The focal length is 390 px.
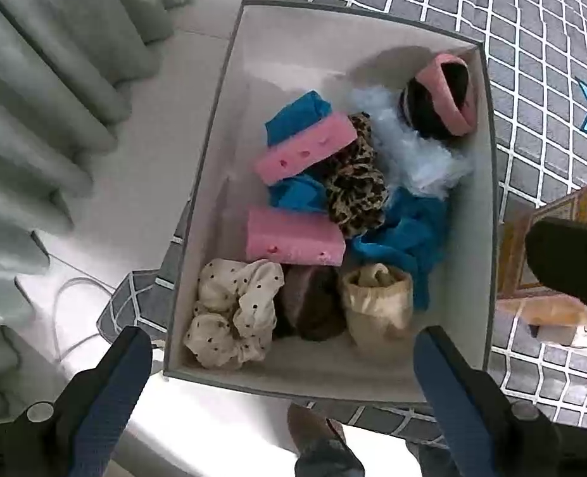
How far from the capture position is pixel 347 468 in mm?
610

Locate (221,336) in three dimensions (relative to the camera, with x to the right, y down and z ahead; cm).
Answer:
(-4.7, 6.6, 25.1)

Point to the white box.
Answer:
(221, 151)

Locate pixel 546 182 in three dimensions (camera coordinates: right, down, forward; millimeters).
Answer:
(271, -58, 349)

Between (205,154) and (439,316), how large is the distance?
0.223 m

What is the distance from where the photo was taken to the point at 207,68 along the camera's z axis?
96.3 centimetres

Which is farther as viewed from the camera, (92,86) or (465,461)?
(92,86)

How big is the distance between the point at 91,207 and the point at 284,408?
672 mm

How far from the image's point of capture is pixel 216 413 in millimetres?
798

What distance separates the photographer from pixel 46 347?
2.694 ft

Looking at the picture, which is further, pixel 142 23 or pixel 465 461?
pixel 142 23

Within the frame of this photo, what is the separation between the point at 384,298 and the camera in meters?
0.260

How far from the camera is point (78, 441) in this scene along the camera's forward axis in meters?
0.066

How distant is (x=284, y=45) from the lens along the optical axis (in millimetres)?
321

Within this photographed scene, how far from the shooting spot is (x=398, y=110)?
307 millimetres

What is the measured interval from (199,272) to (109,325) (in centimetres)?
18.5

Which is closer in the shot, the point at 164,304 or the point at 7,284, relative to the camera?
the point at 164,304

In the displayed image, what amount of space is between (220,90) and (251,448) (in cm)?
78.8
